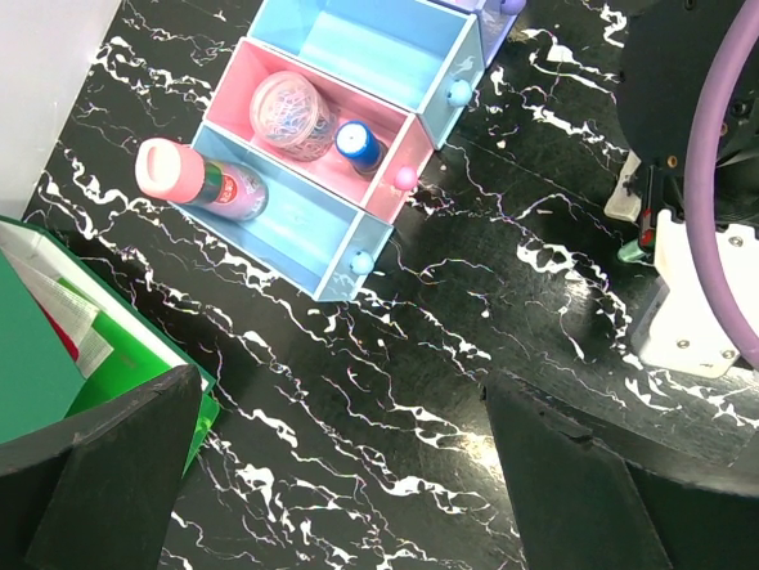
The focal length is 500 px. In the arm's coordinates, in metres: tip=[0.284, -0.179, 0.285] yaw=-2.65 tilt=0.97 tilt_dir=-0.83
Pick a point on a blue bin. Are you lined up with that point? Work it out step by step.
Blue bin: at (412, 52)
Spot straight below the gripper: (459, 357)
Gap right in the image ≈ -0.037 m
Gap up in the image ≈ 0.258 m
Image right, in the arm's axes = (cos(yaw), sin(yaw)) = (cos(-2.65), sin(-2.65)) = (-0.882, -0.472)
Image up, in the arm's axes = (-sin(yaw), cos(yaw)) = (0.472, -0.882)
Move = gap right × image right + gap up × image up = -0.037 × (-0.882, -0.472) + 0.258 × (0.472, -0.882) = (0.154, -0.210) m
Target = tip + move = (0.284, -0.179) + (0.154, -0.210) = (0.438, -0.389) m
Length of the move = √(0.154² + (-0.210)²) = 0.260 m
Lined up (within 0.02 m)? 0.260 ≥ 0.02, so no
